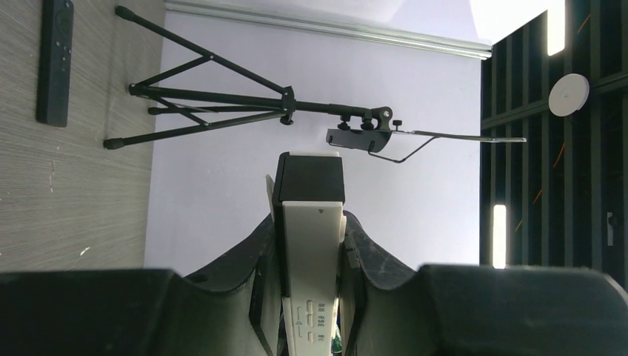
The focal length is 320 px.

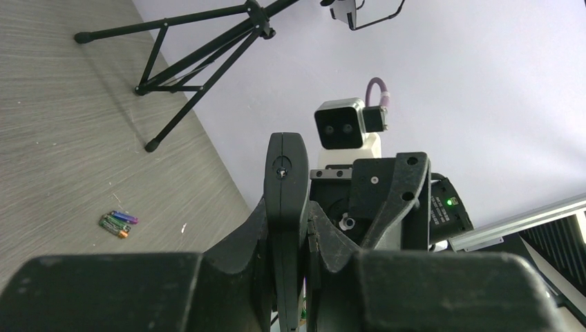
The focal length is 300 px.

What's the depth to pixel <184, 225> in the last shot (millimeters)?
Approximately 586 millimetres.
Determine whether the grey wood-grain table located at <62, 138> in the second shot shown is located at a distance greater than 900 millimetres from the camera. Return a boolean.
false
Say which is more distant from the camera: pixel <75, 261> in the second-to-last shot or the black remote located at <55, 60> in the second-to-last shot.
That's pixel <75, 261> in the second-to-last shot.
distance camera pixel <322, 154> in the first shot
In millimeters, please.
It's roughly 120 millimetres from the lens.
